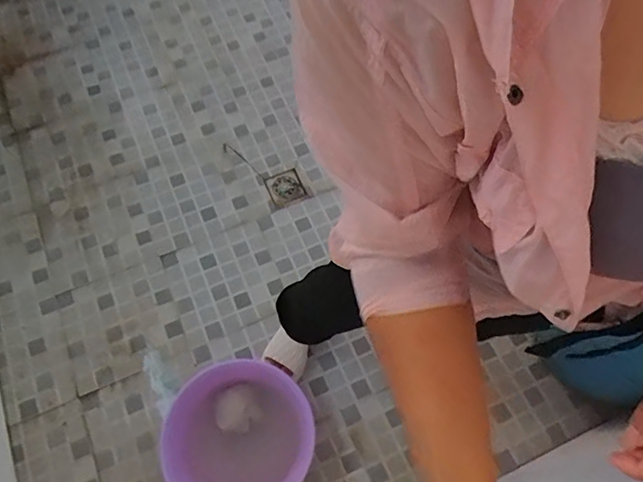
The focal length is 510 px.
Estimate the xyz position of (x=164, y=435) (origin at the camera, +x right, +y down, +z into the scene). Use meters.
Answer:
(-0.347, 0.430, 1.118)

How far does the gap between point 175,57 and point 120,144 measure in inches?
13.14

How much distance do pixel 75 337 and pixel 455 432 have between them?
1.318 meters

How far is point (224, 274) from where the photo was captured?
1436 mm

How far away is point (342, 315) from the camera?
1217 millimetres

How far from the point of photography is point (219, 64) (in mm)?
1647

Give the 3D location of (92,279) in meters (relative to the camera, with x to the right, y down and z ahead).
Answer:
(-0.662, 0.111, 1.462)

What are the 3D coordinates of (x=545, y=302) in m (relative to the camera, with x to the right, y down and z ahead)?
(0.135, 0.037, 0.306)

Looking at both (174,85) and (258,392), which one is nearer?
(258,392)

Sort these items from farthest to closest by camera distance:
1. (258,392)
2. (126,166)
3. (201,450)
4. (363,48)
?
(126,166) > (258,392) > (201,450) > (363,48)

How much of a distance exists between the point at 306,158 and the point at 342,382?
0.674 meters

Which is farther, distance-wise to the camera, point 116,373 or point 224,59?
point 224,59

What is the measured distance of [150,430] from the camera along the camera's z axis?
4.251ft

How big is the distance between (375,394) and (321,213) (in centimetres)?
53.4

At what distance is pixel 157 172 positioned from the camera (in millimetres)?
1563

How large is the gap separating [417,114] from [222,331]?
1.206m

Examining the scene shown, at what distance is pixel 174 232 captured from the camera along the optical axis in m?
1.489

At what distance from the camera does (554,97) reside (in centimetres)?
21.0

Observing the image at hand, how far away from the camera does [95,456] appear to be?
1247mm

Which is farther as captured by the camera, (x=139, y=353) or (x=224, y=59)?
(x=224, y=59)

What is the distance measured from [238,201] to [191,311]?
35.3 cm

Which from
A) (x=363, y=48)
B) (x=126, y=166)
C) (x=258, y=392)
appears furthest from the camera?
(x=126, y=166)

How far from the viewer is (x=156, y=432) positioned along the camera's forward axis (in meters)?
1.296
